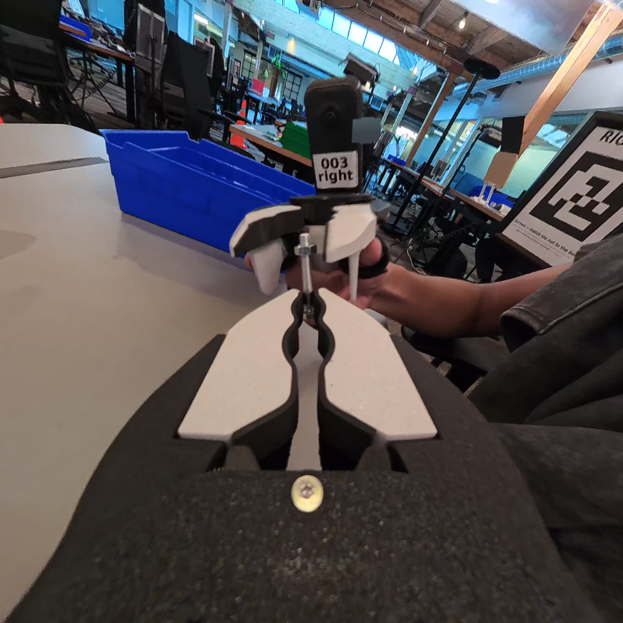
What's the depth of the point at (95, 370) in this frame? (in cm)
20.5 cm
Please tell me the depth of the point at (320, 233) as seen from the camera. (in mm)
218 mm
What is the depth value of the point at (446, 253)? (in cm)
294.4 cm
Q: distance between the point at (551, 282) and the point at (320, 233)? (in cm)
31.6 cm
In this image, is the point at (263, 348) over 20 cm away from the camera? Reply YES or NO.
NO
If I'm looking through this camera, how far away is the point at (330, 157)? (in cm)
22.8 cm
